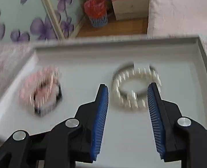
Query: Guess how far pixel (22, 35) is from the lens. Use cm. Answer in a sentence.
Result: The camera sees pixel (22, 35) at a depth of 125.9 cm.
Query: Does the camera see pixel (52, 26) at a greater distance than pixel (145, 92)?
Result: Yes
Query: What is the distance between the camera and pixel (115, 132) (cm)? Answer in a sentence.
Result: The distance from the camera to pixel (115, 132) comes out to 21.5 cm.
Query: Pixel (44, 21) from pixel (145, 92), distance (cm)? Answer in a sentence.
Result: The 3D distance between pixel (44, 21) and pixel (145, 92) comes to 149.5 cm.
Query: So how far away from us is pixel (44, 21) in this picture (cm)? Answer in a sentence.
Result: The photo places pixel (44, 21) at a depth of 148.7 cm.
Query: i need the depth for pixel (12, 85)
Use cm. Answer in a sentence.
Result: From the viewpoint of this photo, pixel (12, 85) is 30.6 cm away.
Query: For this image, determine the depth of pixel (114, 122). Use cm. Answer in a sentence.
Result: The depth of pixel (114, 122) is 22.6 cm.
